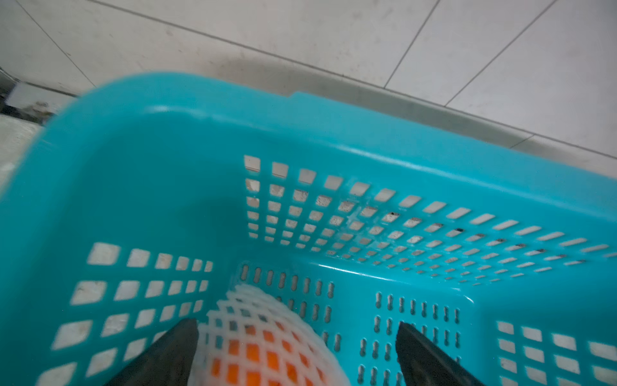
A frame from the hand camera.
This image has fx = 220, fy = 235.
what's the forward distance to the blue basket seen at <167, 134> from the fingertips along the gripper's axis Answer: 0.7 centimetres
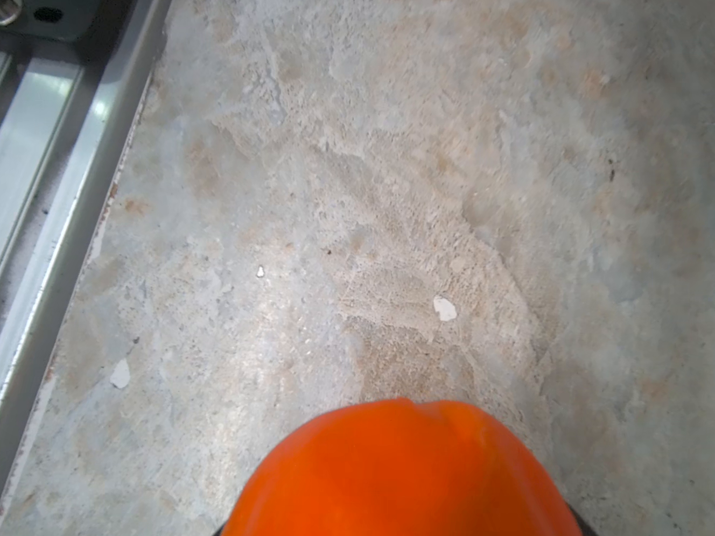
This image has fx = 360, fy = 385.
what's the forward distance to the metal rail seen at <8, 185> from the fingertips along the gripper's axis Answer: 8.0 centimetres
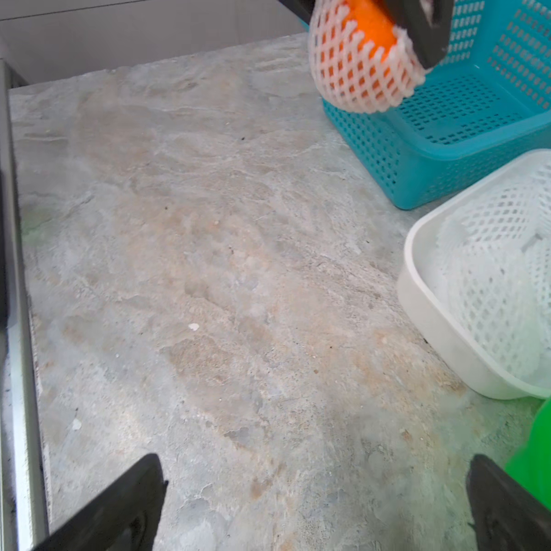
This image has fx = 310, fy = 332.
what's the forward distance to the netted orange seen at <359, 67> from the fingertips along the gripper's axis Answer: 14.4 centimetres
